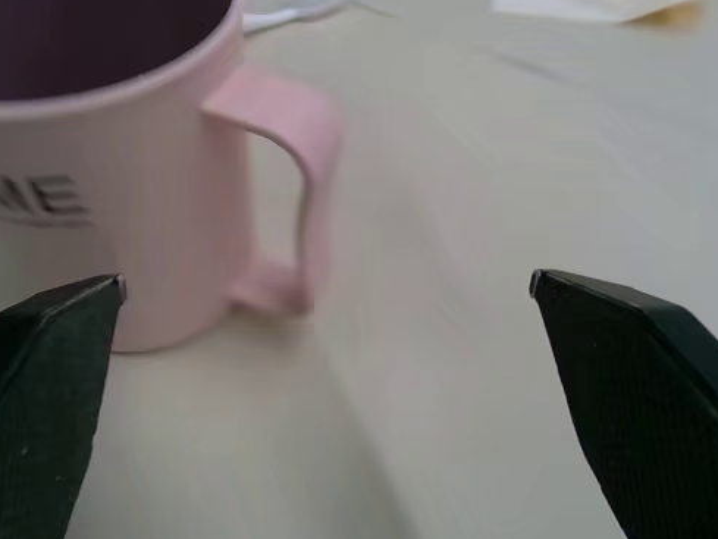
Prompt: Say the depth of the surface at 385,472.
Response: ~0.161 m.

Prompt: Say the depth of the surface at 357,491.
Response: ~0.157 m.

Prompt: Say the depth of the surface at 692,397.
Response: ~0.066 m.

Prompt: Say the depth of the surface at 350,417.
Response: ~0.170 m.

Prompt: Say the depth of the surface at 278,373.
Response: ~0.178 m.

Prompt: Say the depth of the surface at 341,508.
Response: ~0.154 m.

